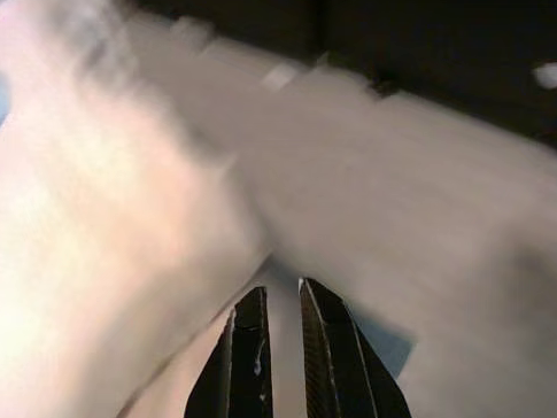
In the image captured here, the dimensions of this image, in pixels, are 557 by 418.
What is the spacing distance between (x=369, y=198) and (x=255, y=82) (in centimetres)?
33.7

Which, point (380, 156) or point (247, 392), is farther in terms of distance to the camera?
point (380, 156)

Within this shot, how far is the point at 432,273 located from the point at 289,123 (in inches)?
14.49

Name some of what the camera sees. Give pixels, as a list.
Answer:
- white rumpled bedding (49, 247)

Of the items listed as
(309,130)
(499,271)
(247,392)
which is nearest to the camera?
(247,392)

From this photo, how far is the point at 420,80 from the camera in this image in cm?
82.0

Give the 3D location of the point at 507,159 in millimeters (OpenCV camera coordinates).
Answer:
(376, -82, 801)

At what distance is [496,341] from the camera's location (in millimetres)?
731

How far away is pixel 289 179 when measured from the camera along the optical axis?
838mm

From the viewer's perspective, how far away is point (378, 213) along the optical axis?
793mm

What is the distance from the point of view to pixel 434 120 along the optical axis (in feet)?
2.758

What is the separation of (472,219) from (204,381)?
2.531 ft

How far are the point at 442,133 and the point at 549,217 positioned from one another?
0.702 ft

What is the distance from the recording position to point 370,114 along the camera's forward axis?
865 mm

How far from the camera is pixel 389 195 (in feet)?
2.628

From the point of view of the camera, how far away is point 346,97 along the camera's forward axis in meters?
0.889

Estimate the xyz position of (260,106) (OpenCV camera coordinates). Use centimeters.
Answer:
(-3.7, -19.8, 91.6)

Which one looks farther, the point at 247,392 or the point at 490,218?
the point at 490,218
